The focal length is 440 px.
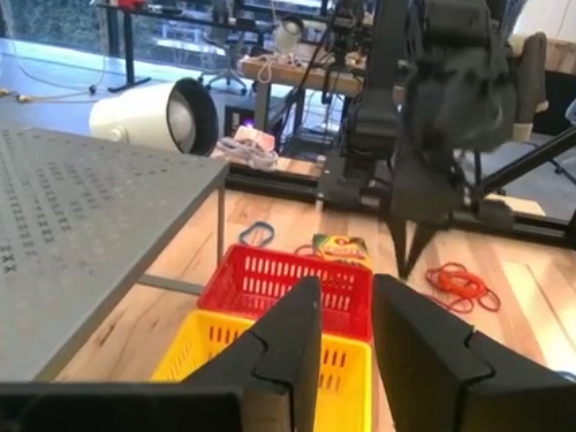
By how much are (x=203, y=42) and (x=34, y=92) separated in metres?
1.476

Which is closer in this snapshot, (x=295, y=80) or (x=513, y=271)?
(x=513, y=271)

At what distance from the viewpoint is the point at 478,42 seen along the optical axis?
1.229 feet

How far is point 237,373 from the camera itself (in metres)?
0.060

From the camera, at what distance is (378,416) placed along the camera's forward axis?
359 millimetres

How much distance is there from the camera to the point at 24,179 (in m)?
0.335

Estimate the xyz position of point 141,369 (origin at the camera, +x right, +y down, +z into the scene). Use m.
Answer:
(-0.125, 0.132, 0.379)

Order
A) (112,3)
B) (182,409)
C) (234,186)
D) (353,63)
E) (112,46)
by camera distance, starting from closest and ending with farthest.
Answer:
(182,409), (234,186), (353,63), (112,3), (112,46)

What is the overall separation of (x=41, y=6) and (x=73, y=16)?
344mm

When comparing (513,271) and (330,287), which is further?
(513,271)

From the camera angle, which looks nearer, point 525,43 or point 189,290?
point 189,290

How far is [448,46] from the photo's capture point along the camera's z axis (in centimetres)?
37.7

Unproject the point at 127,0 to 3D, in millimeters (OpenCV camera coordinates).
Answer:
(-1354, -1820, 3743)

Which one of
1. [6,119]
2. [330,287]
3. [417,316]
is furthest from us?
[6,119]

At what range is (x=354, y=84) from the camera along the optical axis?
5.755 ft

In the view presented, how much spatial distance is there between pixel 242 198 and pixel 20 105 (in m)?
3.568

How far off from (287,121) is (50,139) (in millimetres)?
2530

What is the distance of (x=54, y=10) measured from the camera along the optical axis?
14.183ft

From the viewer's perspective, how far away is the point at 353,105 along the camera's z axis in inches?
25.59

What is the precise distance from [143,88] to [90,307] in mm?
445

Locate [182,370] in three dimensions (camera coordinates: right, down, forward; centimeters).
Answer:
(-8.1, 12.0, 34.0)

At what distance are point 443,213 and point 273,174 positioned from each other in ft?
1.364

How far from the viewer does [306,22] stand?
2182mm
